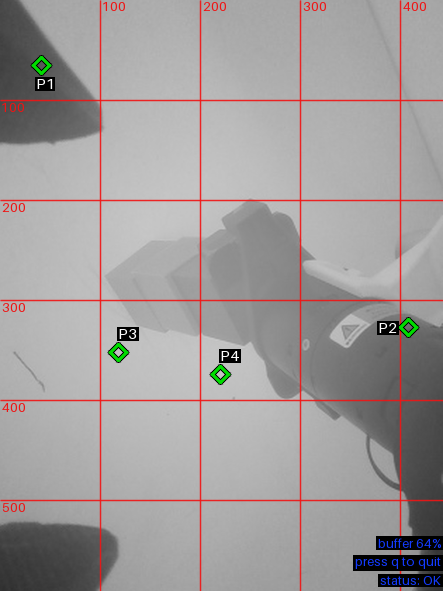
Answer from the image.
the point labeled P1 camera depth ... 3.7 inches
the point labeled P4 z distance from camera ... 23.2 inches
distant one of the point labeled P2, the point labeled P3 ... the point labeled P3
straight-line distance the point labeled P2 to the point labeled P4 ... 13.6 inches
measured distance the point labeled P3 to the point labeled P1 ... 17.2 inches
